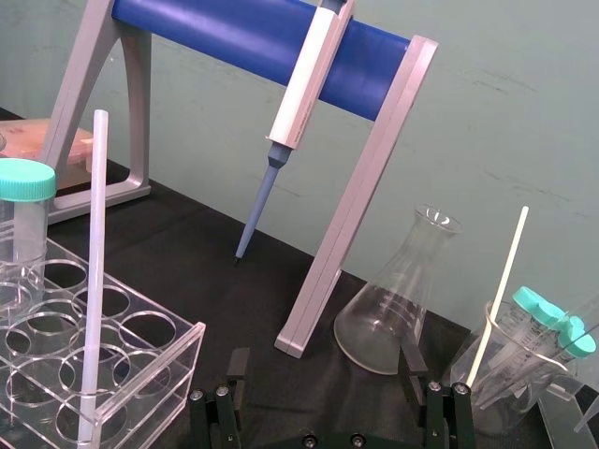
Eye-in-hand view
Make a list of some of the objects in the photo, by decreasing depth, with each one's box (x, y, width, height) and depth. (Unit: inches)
- glass erlenmeyer flask: [334, 206, 126, 169]; 12.8 in
- glass beaker: [449, 301, 147, 136]; 11.2 in
- clear tube with teal cap: [555, 326, 42, 39]; 11.0 in
- white and blue pipette: [236, 0, 118, 264]; 10.4 in
- clear tube with teal cap: [0, 158, 56, 162]; 8.0 in
- white plastic stick: [78, 109, 31, 339]; 7.2 in

